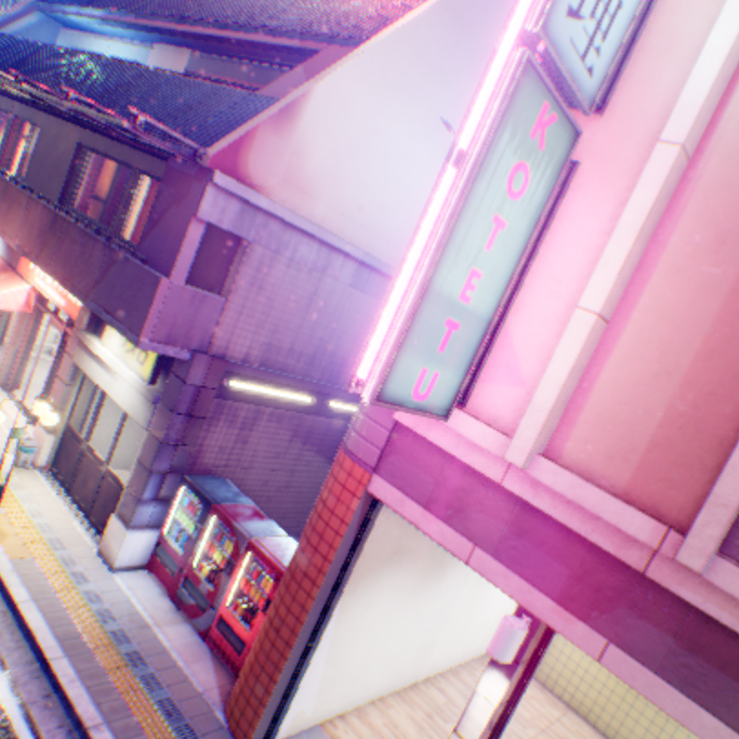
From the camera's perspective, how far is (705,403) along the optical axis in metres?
5.11

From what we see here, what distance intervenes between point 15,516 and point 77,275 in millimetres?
4680

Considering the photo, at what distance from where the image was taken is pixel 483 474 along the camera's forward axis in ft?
21.5

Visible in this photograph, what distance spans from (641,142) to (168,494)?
382 inches

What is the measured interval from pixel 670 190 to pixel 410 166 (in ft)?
24.3

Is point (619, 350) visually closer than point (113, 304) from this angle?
Yes

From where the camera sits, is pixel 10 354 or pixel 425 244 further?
pixel 10 354

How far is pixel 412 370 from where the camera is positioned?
5.81m

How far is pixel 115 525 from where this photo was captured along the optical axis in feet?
37.2

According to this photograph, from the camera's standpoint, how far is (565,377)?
5.76 meters

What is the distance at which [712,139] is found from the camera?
220 inches

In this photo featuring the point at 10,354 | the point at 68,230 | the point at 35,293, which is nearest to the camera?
the point at 68,230

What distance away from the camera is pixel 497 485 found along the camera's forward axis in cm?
639

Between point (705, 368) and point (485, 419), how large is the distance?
2412mm

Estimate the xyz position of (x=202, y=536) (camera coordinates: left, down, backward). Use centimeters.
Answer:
(288, 301, -1061)

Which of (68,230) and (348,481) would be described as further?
(68,230)

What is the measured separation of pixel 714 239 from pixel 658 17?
2.63 metres

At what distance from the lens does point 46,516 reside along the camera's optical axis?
12.2m

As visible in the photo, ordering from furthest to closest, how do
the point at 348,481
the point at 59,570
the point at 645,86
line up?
the point at 59,570, the point at 348,481, the point at 645,86

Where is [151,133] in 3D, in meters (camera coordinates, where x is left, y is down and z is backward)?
(3.72, -4.09, -11.40)

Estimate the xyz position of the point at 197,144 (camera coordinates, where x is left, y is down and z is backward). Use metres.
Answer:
(2.70, -3.60, -10.42)

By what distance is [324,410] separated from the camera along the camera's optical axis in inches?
527

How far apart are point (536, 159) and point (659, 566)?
4.14 meters
